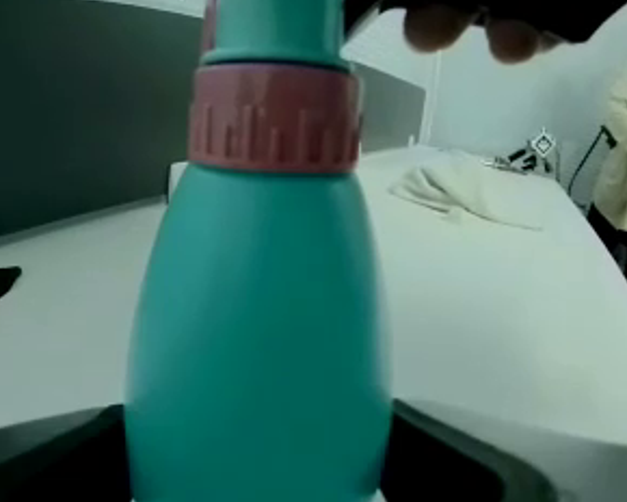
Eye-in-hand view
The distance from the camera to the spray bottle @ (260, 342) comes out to 5 centimetres.
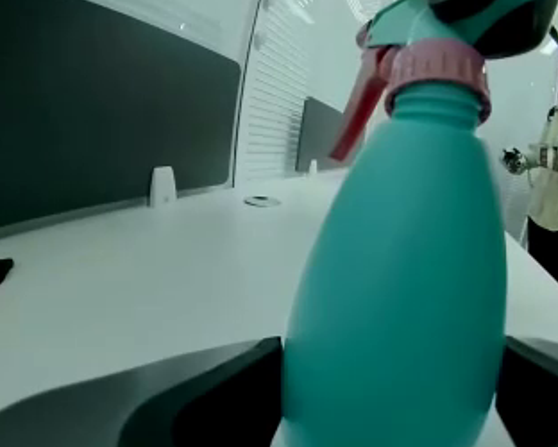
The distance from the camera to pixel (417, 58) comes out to 7 centimetres.
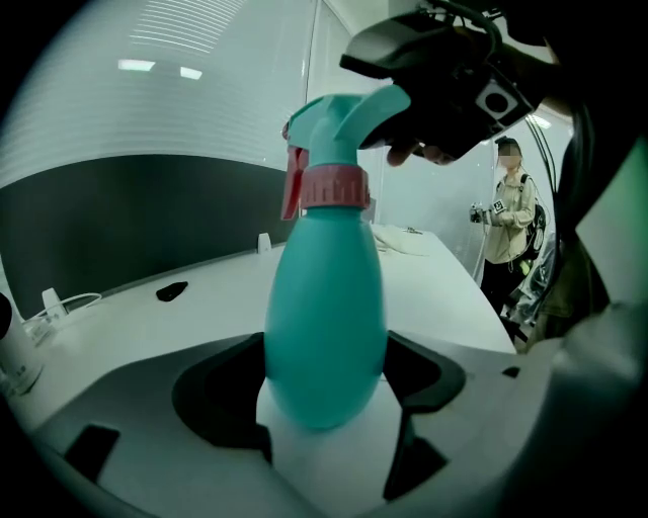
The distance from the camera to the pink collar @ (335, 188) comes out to 5 centimetres.
